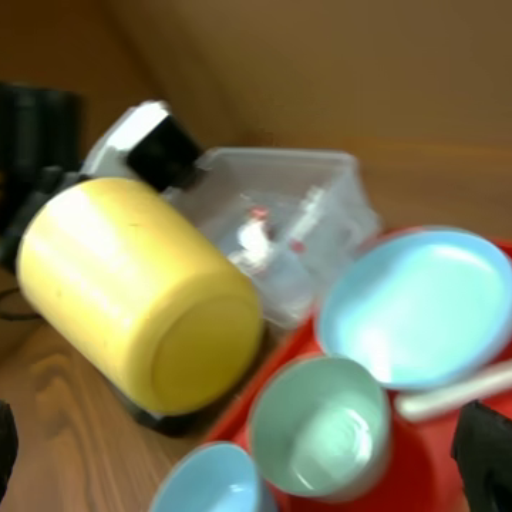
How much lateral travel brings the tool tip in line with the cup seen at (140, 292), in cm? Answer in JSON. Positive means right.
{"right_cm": -3.1}
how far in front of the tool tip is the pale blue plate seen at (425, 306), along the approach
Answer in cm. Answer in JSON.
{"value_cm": 30.8}
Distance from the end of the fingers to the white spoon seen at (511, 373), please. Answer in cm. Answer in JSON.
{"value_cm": 32.7}
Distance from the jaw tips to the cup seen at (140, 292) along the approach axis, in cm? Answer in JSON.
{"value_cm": 5.7}
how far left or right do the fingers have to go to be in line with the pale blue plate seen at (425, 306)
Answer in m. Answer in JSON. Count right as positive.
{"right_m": 0.179}
